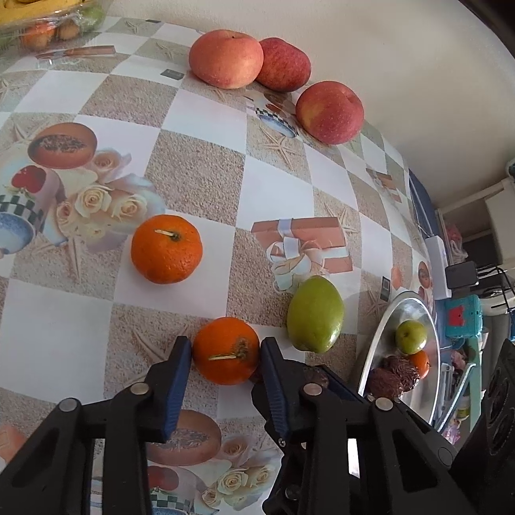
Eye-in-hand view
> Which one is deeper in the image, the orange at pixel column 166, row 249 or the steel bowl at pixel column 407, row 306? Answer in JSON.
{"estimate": "steel bowl"}
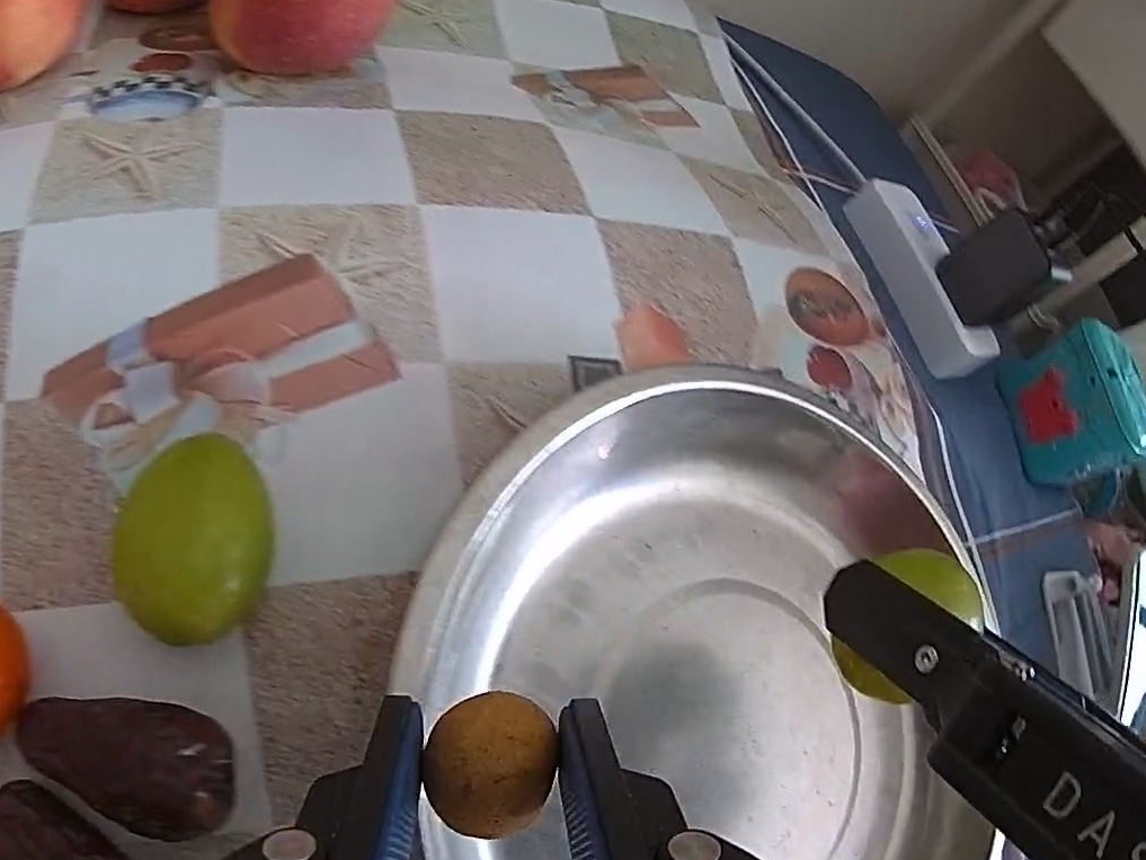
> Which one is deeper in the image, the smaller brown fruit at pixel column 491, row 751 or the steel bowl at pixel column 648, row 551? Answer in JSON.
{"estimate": "steel bowl"}
